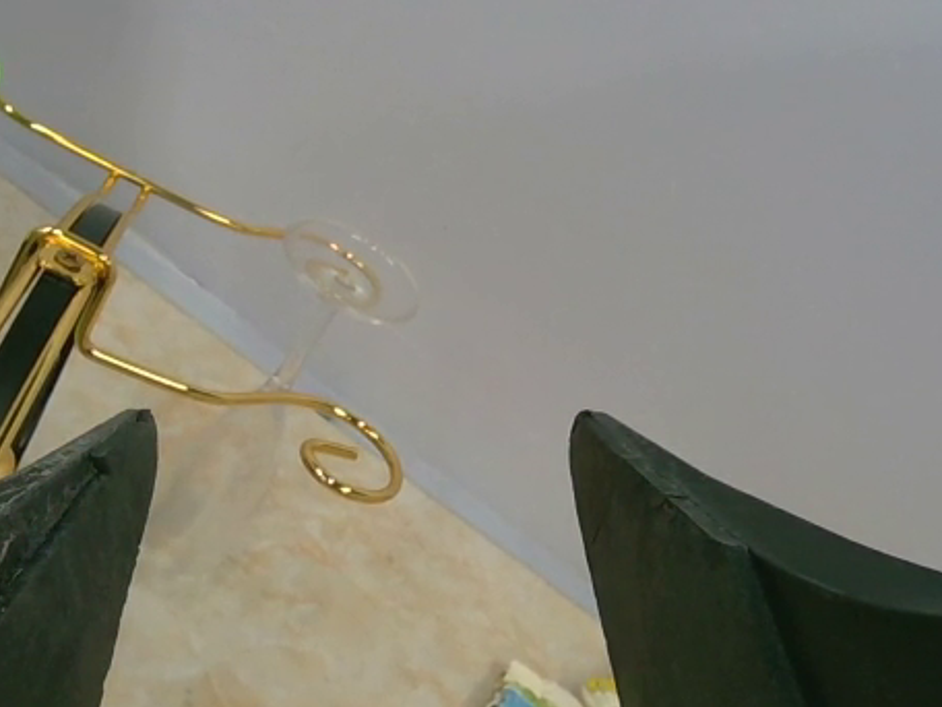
The left-right offset of the rack near (34,331) with respect to the end effector is 8.6 cm to the left.
In the pointing direction, the distance still to close between the jaws and the rack near (34,331) is 5.0 cm.
